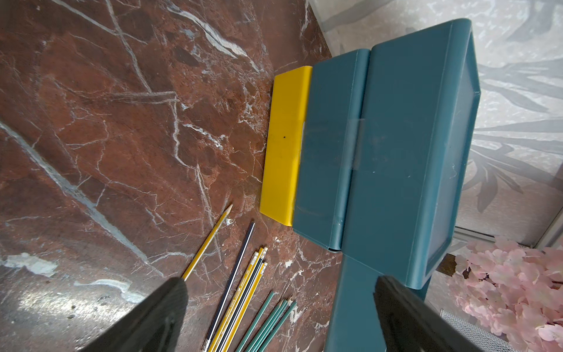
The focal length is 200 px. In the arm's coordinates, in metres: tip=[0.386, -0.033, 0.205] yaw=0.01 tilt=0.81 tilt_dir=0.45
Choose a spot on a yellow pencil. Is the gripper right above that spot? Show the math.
Yellow pencil: at (225, 214)
Where the gripper would land: (168, 201)
Offset right in the picture ≈ 0.070 m
Offset up in the picture ≈ -0.031 m
Picture right, in the arm's axes = (cos(yaw), sin(yaw)) = (cos(0.01), sin(0.01)) = (1.000, 0.010)
Picture up, in the arm's axes = (-sin(yaw), cos(yaw)) = (-0.010, 1.000)
Move = offset right × picture right + offset up × picture up = 0.070 × (1.000, 0.010) + (-0.031) × (-0.010, 1.000) = (0.070, -0.030) m
Target = tip + move = (0.386, -0.033) + (0.070, -0.030) = (0.456, -0.063) m
Distance to move = √(0.070² + (-0.030)²) = 0.076 m
Lined up (within 0.02 m)? 0.076 ≥ 0.02, so no
